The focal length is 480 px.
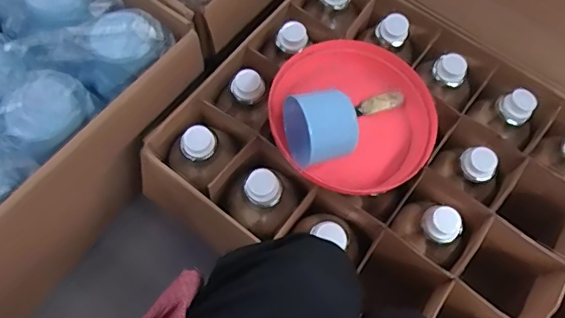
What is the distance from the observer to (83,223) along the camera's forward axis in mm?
708

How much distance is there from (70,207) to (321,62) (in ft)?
1.331

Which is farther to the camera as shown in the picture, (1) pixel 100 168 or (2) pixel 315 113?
(1) pixel 100 168

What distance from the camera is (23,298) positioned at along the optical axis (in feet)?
2.214

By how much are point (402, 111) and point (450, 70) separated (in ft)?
0.390

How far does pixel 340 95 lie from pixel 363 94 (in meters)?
0.109

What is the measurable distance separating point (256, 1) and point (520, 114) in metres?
0.461

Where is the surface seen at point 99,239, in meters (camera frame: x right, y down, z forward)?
(-0.296, 0.130, 0.771)

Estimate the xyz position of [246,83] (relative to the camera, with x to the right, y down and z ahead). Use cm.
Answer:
(-5.4, -11.2, 70.3)

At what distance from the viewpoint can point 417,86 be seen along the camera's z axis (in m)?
0.696

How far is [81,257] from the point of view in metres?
0.762

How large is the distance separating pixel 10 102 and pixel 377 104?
50.3cm

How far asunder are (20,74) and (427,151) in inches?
22.84

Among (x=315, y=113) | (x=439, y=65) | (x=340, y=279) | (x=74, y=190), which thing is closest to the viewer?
(x=340, y=279)

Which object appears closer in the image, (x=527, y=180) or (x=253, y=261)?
(x=253, y=261)

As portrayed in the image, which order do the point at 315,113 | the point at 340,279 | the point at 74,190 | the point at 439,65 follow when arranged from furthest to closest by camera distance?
1. the point at 439,65
2. the point at 74,190
3. the point at 315,113
4. the point at 340,279

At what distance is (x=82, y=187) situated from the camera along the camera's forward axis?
66.5 cm

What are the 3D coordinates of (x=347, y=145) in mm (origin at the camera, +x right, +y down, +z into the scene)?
(82, -17, 602)

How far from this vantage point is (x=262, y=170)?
65.5 centimetres

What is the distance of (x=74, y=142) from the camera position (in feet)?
2.012

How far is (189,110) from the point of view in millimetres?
709

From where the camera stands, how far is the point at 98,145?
0.652 m
